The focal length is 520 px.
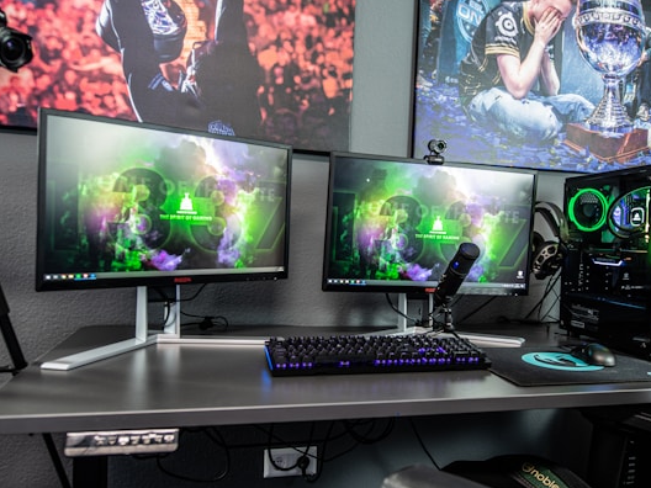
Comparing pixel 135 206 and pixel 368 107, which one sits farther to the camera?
pixel 368 107

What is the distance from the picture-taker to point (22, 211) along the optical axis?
1.44 metres

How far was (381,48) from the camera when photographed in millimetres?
1648

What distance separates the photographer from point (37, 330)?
146 centimetres

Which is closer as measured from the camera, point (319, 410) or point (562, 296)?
point (319, 410)

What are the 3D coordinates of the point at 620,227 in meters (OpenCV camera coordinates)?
(0.77, -0.04, 1.30)

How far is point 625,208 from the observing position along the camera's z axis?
1.28 meters

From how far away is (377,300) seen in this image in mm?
1650

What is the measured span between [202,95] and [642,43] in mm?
1554

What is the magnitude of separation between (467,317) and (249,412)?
109cm

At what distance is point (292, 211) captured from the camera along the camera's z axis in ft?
5.29

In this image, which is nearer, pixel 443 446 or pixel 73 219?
pixel 73 219

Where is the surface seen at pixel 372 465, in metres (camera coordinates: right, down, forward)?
(0.15, 0.71, 1.65)

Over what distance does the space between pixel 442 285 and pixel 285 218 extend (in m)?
0.45

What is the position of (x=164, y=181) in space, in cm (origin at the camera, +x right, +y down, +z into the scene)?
(-36, -14, 119)

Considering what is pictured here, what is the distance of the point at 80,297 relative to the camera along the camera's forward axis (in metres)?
1.48

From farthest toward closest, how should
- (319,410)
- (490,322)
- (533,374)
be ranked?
(490,322) → (533,374) → (319,410)

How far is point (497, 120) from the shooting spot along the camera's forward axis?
170 centimetres

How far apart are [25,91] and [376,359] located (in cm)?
116

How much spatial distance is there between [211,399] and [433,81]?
49.1 inches

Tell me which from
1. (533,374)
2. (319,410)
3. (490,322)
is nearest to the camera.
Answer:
(319,410)

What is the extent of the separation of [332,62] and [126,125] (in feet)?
2.35

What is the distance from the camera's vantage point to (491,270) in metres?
1.45
